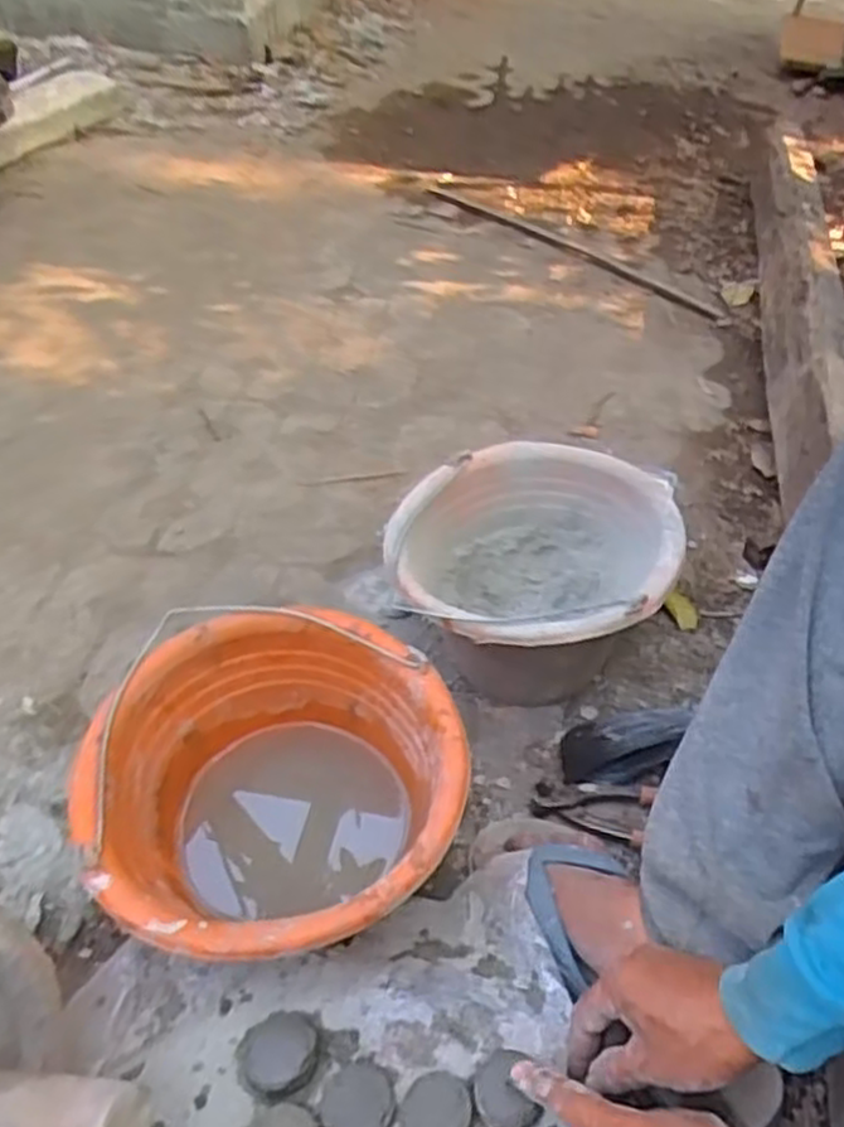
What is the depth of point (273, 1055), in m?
0.53
